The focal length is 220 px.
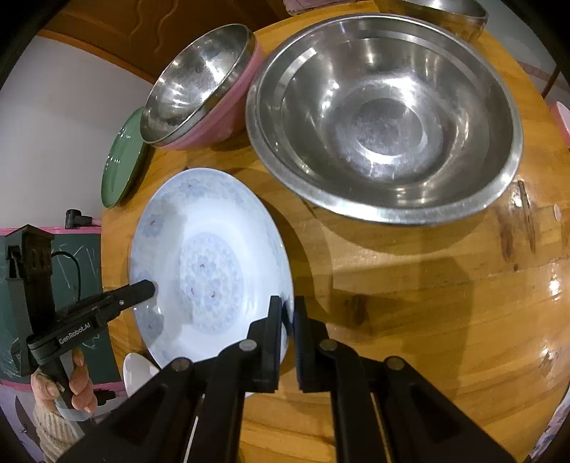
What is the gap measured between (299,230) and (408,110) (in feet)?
0.373

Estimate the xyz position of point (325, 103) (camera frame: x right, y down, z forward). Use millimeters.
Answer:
(26, -93, 119)

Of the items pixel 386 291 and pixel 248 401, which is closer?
pixel 386 291

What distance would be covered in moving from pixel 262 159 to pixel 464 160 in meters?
0.122

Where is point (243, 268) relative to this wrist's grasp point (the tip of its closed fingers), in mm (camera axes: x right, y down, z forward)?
(-32, -20, 24)

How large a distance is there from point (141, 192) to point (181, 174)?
0.136 metres

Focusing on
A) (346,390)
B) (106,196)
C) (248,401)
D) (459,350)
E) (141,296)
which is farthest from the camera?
(106,196)

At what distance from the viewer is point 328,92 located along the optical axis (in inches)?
4.55

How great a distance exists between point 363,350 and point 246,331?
0.083 meters

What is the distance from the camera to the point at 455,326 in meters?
0.094

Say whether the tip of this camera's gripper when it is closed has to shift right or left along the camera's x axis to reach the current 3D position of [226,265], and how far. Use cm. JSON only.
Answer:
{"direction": "left", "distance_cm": 4.6}

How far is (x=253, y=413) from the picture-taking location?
5.77 inches

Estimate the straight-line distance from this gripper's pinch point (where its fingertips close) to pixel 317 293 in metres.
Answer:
0.020

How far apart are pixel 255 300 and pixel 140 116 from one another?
333 mm

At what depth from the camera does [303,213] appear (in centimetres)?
13.9

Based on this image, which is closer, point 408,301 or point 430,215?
point 430,215

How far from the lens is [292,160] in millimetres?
100

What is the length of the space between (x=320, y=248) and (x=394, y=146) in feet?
0.267

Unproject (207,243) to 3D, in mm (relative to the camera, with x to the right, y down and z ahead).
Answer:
(-64, -2, 169)

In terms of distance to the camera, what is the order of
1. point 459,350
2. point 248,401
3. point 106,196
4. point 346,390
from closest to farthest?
point 346,390 → point 459,350 → point 248,401 → point 106,196

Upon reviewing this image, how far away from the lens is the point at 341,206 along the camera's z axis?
0.257 feet

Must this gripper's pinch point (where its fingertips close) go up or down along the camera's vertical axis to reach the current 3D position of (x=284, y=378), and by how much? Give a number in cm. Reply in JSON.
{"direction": "down", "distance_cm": 6.0}

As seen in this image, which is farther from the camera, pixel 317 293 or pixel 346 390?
pixel 317 293

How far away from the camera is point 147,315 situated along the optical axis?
0.177 meters

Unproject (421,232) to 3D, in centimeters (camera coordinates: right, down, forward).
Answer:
(7.8, -0.8, 10.7)

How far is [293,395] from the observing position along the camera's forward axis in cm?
13.3

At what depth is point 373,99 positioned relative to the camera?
117mm
